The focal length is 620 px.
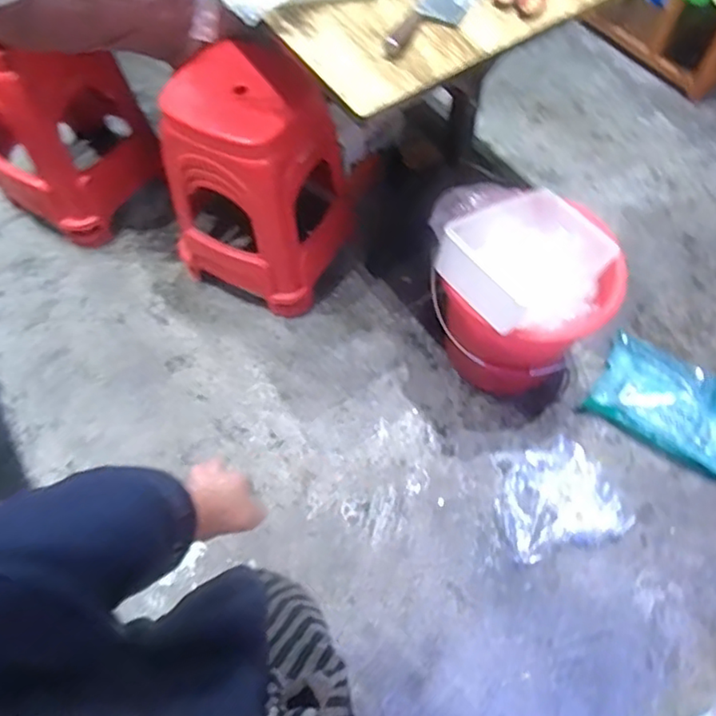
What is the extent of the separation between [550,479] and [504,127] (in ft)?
3.348

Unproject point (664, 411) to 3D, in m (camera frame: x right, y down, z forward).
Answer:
(0.666, 0.117, 1.303)

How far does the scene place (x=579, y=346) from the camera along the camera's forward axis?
1.278 meters

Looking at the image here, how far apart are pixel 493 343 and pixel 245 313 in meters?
0.636

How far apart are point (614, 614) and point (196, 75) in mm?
1326

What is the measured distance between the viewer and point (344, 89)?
89.5cm

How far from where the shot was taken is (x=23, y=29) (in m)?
1.176

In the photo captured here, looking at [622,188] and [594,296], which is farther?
[622,188]

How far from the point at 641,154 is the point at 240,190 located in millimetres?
1119

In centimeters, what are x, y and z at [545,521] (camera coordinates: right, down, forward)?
(38.9, 33.9, 125.0)

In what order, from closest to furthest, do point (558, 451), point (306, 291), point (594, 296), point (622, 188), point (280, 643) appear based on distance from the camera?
point (280, 643) → point (594, 296) → point (558, 451) → point (306, 291) → point (622, 188)

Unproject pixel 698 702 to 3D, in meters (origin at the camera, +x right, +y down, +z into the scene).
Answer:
(0.626, 0.634, 1.085)

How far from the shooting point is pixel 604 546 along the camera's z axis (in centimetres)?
123.4

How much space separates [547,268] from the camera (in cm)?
119.9

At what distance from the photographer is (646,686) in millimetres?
1116

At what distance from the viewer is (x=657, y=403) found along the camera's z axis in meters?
1.310

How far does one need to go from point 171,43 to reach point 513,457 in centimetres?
108.9

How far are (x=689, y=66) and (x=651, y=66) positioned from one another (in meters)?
0.122

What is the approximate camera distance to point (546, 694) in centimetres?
112.6

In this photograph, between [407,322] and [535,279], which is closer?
[535,279]

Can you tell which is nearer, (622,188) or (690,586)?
(690,586)

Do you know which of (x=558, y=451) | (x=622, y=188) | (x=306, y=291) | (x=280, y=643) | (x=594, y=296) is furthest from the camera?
(x=622, y=188)

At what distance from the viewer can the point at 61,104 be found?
132.4 cm
